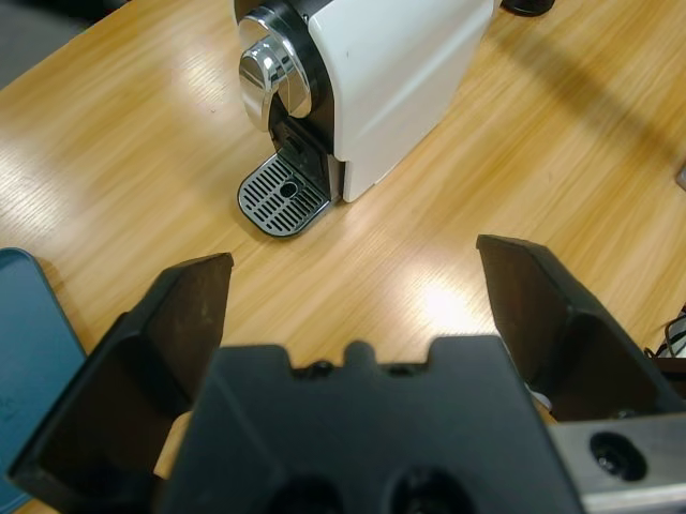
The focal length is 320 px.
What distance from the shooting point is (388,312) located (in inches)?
13.90

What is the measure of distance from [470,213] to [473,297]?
10.3 cm

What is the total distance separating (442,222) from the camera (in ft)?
1.250

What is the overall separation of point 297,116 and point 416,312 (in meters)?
0.229

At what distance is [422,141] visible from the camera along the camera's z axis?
1.319 ft

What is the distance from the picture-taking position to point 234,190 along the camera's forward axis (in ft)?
1.211

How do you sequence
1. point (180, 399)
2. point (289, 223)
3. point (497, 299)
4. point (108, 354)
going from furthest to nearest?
point (289, 223) → point (497, 299) → point (180, 399) → point (108, 354)

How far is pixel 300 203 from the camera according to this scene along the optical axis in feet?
1.135

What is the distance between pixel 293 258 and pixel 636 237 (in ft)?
1.403

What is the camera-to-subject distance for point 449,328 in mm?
355

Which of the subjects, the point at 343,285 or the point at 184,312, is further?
the point at 343,285

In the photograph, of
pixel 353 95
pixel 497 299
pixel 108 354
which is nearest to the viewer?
pixel 108 354

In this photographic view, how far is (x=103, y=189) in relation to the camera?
14.06 inches

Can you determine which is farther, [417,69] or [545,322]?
[417,69]

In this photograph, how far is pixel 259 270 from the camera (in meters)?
0.352

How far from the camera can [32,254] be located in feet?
1.102

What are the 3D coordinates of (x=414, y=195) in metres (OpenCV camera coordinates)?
(0.077, -0.100, 0.386)

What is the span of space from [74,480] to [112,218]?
377 mm

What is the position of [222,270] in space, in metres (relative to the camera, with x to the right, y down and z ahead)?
(-0.048, -0.003, 0.119)

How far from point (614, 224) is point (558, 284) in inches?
16.85

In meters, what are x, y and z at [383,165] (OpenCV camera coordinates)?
(0.037, -0.126, 0.358)

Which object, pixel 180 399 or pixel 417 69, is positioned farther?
pixel 417 69

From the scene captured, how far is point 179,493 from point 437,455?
0.035 metres
